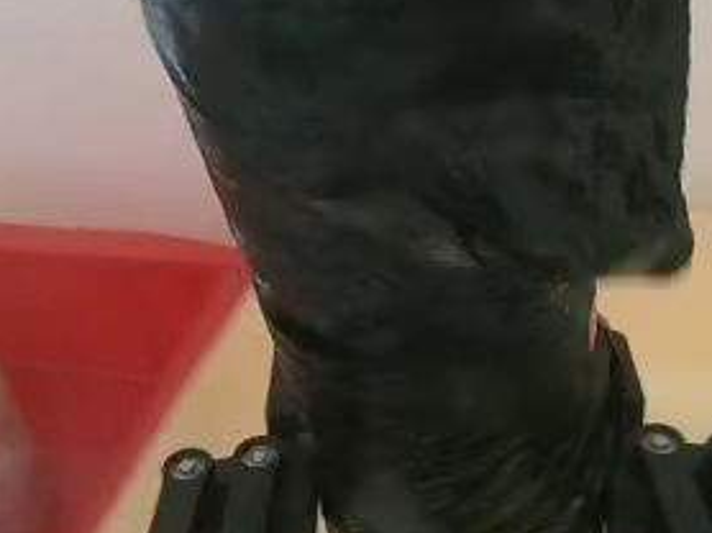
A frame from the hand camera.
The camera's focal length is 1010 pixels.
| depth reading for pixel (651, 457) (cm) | 14.8 |
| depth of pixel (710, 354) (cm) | 39.3 |
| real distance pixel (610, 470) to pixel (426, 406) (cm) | 4.0 |
